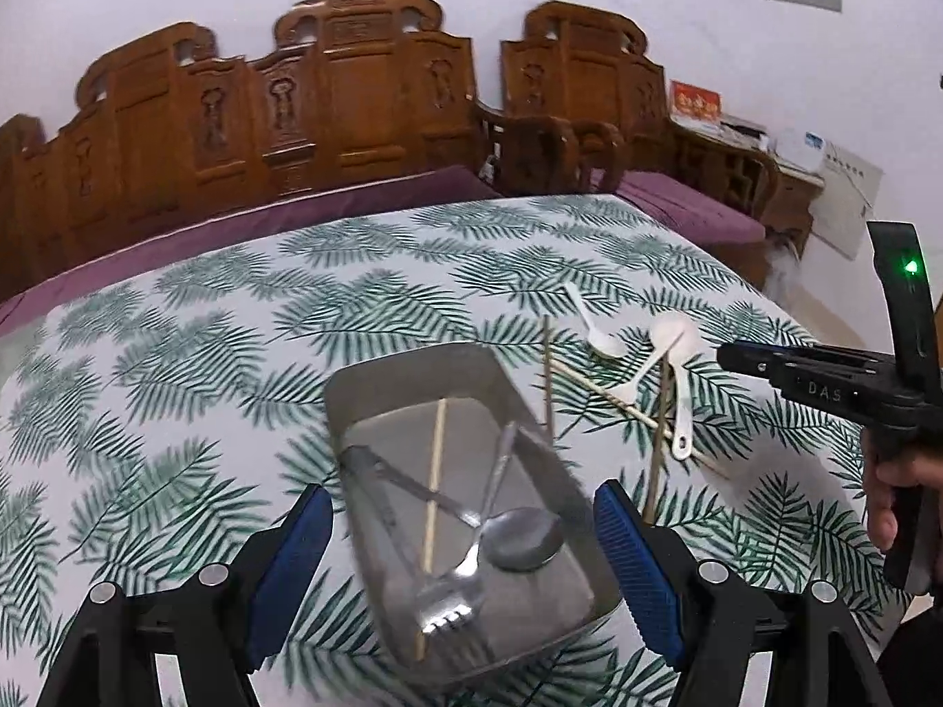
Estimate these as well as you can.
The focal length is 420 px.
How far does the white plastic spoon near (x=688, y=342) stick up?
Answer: 25 millimetres.
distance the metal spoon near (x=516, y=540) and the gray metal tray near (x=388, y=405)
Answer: 145 millimetres.
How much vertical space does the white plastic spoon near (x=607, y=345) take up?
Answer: 18 millimetres.
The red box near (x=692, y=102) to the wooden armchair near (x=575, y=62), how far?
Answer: 584 millimetres.
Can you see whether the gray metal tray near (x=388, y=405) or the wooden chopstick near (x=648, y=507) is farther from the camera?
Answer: The gray metal tray.
